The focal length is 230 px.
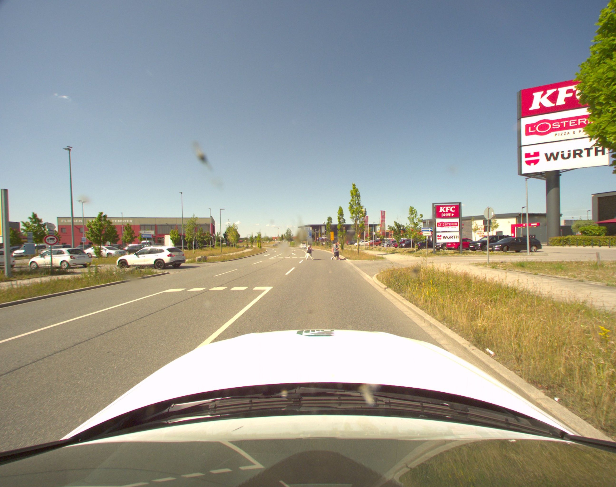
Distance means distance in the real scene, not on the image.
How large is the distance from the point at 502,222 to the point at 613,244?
2580cm

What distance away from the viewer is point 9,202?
12.1 metres

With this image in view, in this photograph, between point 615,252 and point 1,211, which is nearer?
point 1,211

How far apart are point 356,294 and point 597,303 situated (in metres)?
4.60

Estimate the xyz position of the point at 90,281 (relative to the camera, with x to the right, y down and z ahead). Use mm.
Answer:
(-9960, 1746, 10354)

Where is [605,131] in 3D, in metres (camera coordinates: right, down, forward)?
(2.78, -1.04, 2.18)

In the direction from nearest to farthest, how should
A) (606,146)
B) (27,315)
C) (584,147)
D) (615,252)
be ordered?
(606,146), (584,147), (27,315), (615,252)

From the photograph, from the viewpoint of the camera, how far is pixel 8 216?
12.0 m

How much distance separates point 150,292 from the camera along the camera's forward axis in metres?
7.62

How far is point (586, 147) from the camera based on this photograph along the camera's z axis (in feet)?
7.98

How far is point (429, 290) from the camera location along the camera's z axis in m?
5.55

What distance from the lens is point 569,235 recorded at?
30.2 m

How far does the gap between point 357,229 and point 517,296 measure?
58.3 feet

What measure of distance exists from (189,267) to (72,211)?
1481 centimetres

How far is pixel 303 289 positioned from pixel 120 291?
6550 mm

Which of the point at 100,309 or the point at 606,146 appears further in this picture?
the point at 100,309

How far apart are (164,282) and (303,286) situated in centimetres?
650

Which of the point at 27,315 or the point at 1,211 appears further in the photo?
the point at 1,211

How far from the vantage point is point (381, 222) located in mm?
36841

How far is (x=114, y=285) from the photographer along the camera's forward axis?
9868 mm

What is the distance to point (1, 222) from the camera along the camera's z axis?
39.3ft

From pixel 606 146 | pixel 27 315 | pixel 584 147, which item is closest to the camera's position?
pixel 606 146

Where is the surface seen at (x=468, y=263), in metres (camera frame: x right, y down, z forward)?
(8.53, 1.16, 12.57)
